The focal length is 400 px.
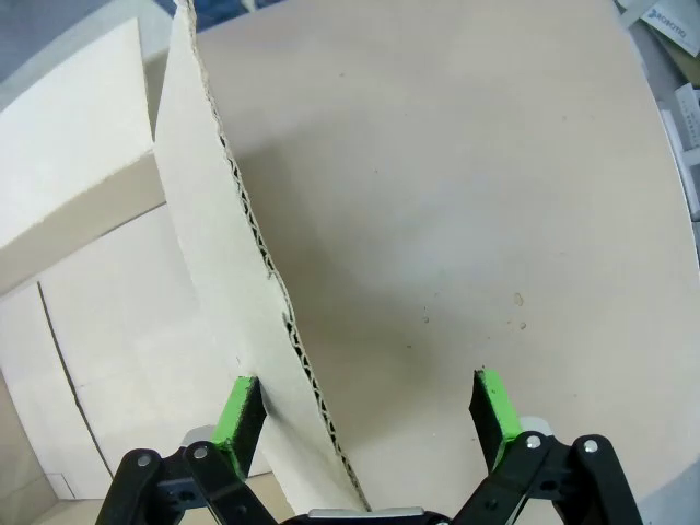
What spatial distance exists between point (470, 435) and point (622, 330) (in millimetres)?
167

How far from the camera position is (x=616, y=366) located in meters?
0.297

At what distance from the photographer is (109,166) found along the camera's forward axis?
0.208m

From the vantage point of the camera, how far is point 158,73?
29.8 centimetres

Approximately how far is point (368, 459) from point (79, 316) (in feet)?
0.953

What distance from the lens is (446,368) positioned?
303 millimetres

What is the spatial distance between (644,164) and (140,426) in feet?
1.723

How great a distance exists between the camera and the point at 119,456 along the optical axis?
311 mm

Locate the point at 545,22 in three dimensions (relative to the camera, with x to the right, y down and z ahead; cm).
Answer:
(18.3, -23.4, 29.0)

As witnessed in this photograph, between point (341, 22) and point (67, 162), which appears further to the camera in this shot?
point (341, 22)

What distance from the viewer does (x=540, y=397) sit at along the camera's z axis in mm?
300

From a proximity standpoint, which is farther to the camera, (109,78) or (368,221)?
(368,221)

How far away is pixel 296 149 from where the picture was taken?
11.88 inches

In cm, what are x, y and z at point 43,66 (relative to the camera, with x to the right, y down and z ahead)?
(-123.9, -82.3, 109.0)

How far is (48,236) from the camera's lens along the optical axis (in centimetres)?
24.2

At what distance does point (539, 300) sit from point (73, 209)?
35.9cm

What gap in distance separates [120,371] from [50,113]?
0.225 m

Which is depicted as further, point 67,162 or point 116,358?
point 116,358

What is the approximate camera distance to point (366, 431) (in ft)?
1.004

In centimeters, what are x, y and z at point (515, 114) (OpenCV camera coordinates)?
(13.8, -13.1, 29.5)

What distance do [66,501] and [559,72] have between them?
68.7 centimetres
